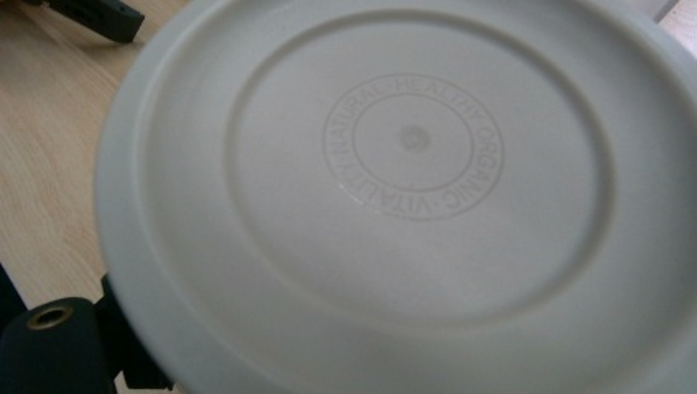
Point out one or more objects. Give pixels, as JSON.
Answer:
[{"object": "lid", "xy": [411, 189]}]

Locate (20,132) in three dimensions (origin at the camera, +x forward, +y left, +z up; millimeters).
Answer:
(184, 170, 33)

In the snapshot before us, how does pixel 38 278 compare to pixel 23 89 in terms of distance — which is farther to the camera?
pixel 23 89

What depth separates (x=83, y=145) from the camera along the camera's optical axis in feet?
0.590

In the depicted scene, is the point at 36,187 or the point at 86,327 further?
the point at 36,187

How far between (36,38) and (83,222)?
5.76 inches

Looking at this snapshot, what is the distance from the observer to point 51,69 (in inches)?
8.16

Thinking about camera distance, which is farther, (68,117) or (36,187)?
(68,117)

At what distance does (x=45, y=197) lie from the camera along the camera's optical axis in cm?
16.4

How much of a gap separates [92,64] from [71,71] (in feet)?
0.039

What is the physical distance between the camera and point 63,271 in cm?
14.7

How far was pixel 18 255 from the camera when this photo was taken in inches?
5.91

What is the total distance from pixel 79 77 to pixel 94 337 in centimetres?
20.7

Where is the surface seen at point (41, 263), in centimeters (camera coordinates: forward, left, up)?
(14.8, 12.8, -2.8)

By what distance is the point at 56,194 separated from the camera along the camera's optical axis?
6.51 inches

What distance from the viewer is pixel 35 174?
171 millimetres

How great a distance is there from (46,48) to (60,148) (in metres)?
0.085

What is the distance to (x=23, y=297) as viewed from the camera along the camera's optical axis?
0.462ft
